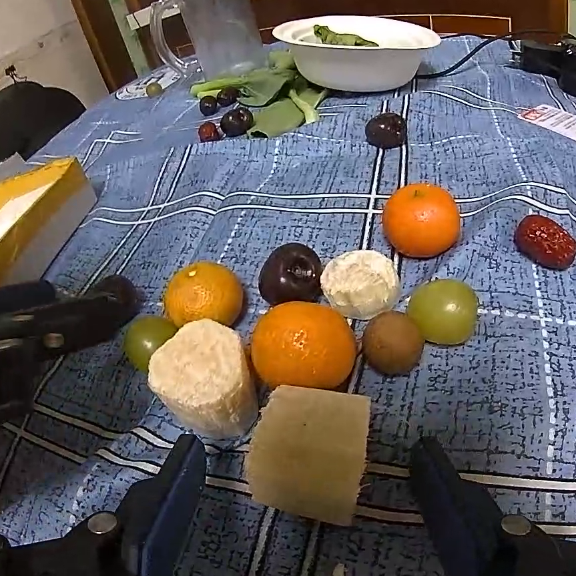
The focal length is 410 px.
Query: Which has less clearance from the photo's top edge, the kiwi or the red date?
Result: the red date
Query: For which would a laser rangefinder at the camera measure a longer light flight time: the cut sugarcane chunk or the dark plum?
Result: the dark plum
Query: If the red date and the cut sugarcane chunk swapped places, on which side of the red date would the cut sugarcane chunk then be in the image, left or right?
Result: right
Query: To crop this photo so the kiwi is cut out but the red date stays in, which side should be trimmed: left or right?
Result: left
Query: Would a person facing the camera see the kiwi to the left of the dark plum?
Result: yes
Query: Does the dark plum fall short of being as far from the camera as the cut sugarcane chunk?
Result: no
